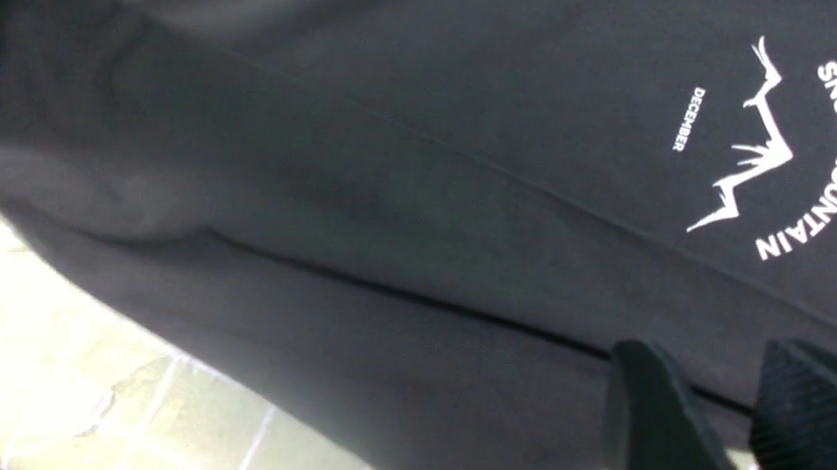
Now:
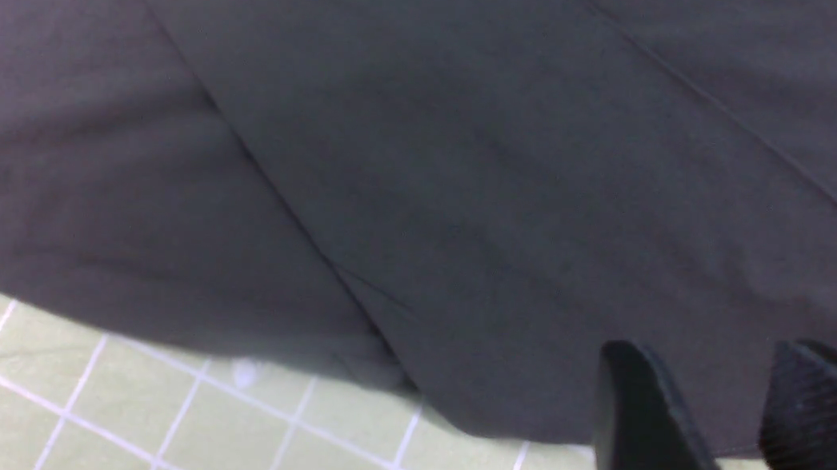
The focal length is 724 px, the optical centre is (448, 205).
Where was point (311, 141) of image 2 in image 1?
[329, 35]
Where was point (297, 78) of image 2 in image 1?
out of view
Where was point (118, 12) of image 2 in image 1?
out of view
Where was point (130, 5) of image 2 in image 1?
out of view
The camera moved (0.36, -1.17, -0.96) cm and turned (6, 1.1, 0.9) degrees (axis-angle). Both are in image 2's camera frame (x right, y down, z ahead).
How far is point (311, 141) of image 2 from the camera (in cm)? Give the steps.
Match in image 1: (329, 35)
Lens distortion: small
Without the rotation = (329, 35) rotated by (-6, -1.1, -0.9) degrees = (315, 115)
Parallax in y = 115 - 141 = -26 px
Pixels from centre = 115 - 205 = -90 px
Depth = (focal length * move down - pixels from centre * move ahead) / parallax = (724 * (-1.17) - (-90) * (-0.96)) / (-26) = (-847.08 - 86.4) / (-26) = -933.48 / (-26) = 35.9 cm
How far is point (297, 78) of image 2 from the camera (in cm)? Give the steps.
Match in image 1: out of view, so can't triangulate
Estimated depth: about 35.7 cm
